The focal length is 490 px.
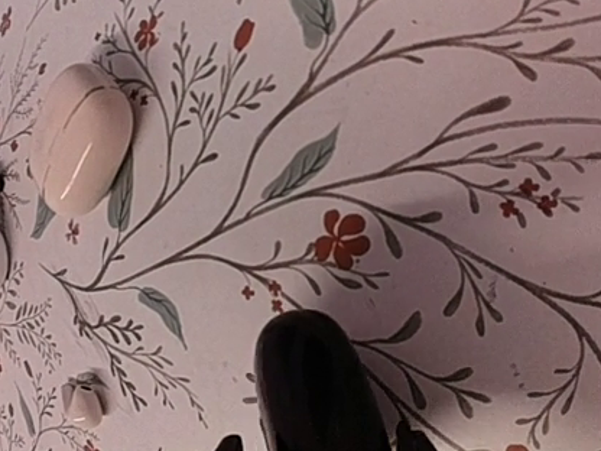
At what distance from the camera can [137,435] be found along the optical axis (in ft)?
0.580

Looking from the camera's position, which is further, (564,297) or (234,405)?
(234,405)

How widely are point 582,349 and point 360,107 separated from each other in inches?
3.13

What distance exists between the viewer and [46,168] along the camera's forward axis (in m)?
0.160

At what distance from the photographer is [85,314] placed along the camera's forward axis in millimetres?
190

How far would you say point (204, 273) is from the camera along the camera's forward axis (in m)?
0.152

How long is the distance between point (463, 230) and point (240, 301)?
0.226 feet

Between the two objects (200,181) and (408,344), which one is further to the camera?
(200,181)

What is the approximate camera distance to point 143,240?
16.7 cm

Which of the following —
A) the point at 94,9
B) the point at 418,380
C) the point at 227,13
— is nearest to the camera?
the point at 418,380

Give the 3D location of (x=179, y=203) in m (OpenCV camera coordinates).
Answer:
(-0.039, -0.007, 0.156)

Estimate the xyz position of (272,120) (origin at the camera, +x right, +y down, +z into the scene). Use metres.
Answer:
(-0.008, -0.029, 0.136)

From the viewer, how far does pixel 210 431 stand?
155 millimetres

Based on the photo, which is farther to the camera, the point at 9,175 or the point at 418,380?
the point at 9,175

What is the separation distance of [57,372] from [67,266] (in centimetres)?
5.6

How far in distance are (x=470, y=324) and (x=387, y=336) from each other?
2.1 centimetres

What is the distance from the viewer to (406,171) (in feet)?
0.381

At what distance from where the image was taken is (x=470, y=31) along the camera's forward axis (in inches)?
4.14

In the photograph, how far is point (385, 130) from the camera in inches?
4.66

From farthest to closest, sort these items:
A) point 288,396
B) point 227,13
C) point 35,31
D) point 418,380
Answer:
point 35,31, point 227,13, point 418,380, point 288,396

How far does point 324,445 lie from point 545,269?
0.060 m

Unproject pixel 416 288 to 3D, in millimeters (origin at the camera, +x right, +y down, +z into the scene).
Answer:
(28, 15, 116)
